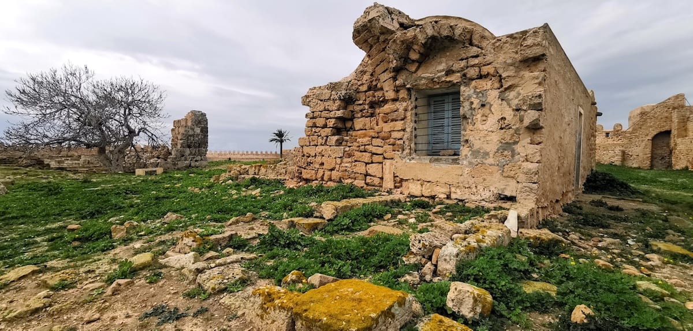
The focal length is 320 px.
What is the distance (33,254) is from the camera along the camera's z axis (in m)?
4.58

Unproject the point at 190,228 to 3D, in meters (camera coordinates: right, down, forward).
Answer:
(-2.74, 1.11, 5.60)

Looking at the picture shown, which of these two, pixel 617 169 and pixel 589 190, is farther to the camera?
pixel 617 169

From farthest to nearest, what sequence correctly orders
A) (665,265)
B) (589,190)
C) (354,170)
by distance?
1. (589,190)
2. (354,170)
3. (665,265)

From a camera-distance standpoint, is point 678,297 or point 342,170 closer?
point 678,297

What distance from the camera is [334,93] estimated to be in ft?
30.0

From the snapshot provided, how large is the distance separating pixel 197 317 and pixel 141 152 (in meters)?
20.8

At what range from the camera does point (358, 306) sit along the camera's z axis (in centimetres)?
213

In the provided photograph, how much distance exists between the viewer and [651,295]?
2979mm

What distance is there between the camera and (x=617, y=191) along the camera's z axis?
10.2 meters

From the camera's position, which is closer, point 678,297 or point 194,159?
point 678,297

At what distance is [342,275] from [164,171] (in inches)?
645

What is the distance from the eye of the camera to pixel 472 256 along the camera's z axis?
138 inches

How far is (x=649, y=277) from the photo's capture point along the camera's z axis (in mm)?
3664

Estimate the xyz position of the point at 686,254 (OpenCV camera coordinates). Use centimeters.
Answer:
(465, 122, 437)

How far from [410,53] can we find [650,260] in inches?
218

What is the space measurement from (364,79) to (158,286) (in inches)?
273

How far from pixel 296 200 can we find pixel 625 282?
18.8 feet

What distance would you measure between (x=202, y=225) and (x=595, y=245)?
6.46 m

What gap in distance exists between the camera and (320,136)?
943 centimetres

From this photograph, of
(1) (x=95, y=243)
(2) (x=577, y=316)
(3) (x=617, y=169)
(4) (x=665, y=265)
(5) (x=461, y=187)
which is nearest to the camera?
(2) (x=577, y=316)

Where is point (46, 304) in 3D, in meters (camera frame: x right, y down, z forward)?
(-2.86, 1.32, 3.05)

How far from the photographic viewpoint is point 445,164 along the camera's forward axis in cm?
704
